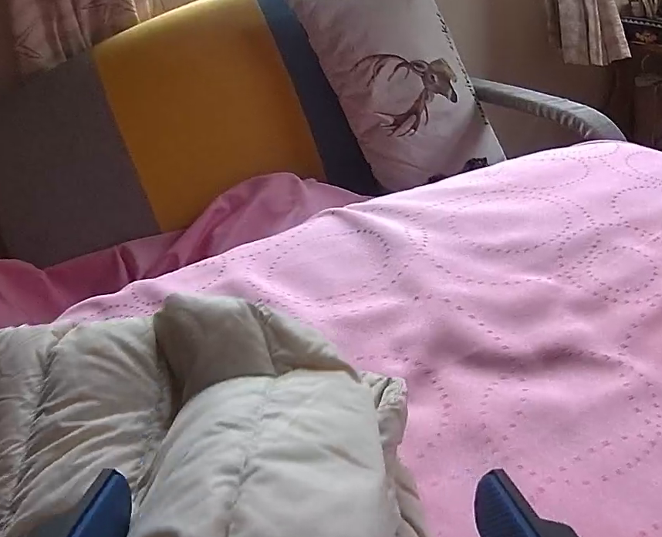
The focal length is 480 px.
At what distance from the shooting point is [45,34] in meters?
0.97

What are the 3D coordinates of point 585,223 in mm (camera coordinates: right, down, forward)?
(218, -46, 367)

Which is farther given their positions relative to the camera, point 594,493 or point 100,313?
point 100,313

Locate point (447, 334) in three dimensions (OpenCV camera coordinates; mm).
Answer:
(76, 42, 301)

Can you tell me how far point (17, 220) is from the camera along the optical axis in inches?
36.92

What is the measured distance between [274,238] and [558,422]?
0.33 meters

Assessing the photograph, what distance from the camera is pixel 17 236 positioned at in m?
0.94

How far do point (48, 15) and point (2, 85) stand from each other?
0.26m

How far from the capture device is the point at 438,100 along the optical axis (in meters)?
0.96

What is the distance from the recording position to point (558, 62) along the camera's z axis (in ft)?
4.77

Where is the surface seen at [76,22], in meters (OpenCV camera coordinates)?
(-0.624, -0.666, 0.977)

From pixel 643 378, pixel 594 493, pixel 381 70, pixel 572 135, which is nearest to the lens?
pixel 594 493

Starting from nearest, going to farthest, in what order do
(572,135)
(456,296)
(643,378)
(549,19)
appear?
(643,378), (456,296), (572,135), (549,19)

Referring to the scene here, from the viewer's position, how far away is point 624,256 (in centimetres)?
32.3

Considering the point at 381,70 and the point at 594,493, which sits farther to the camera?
the point at 381,70

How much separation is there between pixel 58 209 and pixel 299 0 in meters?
0.70

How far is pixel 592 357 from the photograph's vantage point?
25.4cm

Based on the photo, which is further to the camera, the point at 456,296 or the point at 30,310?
the point at 30,310

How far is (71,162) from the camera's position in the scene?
93.9 cm

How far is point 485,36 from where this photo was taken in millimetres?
1368

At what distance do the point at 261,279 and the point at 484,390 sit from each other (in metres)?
0.23

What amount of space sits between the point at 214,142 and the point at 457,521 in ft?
3.10

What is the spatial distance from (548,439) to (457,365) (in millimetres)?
77
